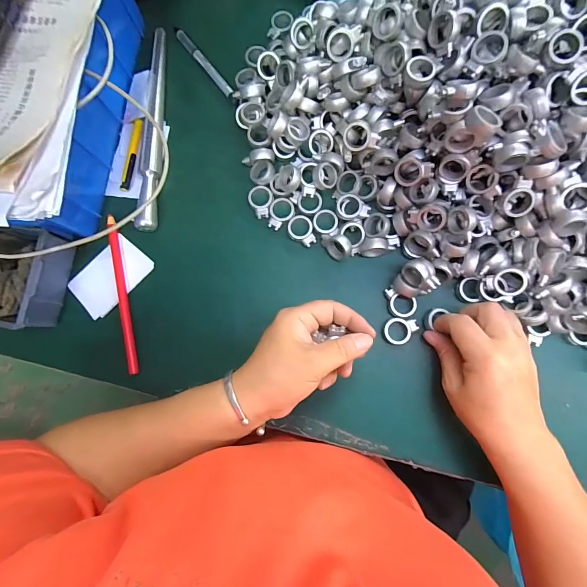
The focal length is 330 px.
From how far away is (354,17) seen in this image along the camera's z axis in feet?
1.025

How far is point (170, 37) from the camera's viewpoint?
1.251 ft

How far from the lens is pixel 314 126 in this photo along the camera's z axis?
34.3 centimetres

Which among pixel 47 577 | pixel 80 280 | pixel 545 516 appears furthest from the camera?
pixel 80 280

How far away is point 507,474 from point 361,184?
286 mm

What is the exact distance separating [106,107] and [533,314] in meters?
0.474

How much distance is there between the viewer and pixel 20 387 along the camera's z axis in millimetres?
1167

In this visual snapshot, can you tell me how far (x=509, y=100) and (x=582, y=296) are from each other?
182mm

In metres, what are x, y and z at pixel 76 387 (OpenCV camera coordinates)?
(-0.761, 0.330, 1.162)

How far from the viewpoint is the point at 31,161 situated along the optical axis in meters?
0.252

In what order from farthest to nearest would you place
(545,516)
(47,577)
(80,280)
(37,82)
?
(80,280) → (37,82) → (545,516) → (47,577)

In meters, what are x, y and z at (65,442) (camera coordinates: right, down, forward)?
(-0.177, 0.116, 0.258)

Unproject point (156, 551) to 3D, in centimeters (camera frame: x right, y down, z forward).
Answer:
(-6.3, 11.9, 15.2)

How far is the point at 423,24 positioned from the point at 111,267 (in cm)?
38.2

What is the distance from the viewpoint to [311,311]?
269 millimetres

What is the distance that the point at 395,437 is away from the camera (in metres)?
0.320

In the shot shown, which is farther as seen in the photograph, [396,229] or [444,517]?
[444,517]

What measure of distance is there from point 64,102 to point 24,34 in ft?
0.259

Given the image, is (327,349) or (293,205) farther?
(293,205)

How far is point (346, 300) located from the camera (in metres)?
0.346

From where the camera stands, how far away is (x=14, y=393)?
1173 mm

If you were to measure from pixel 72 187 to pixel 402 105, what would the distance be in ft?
1.072

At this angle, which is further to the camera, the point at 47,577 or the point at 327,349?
the point at 327,349
